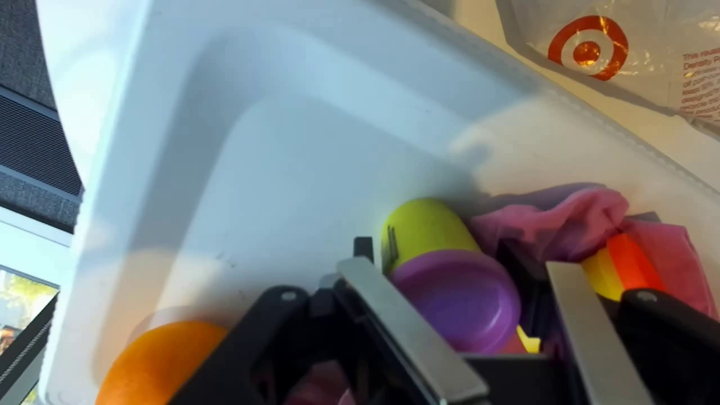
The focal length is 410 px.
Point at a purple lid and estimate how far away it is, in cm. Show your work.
Position in the image: (456, 284)
Endpoints: (425, 253), (509, 339)
Span in the image = √((509 - 425)² + (339 - 253)²) = 120 px
Physical span ≈ 4.1 cm
Depth = focal length × physical span / span in the image = 410 × 4.1 / 120 = 14.0 cm
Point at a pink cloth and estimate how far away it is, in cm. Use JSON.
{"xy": [563, 232], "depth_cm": 17.5}
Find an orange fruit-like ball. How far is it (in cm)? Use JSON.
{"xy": [161, 359], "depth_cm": 17.6}
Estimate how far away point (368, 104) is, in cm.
15.9
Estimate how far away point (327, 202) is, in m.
0.18
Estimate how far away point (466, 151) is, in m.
0.17
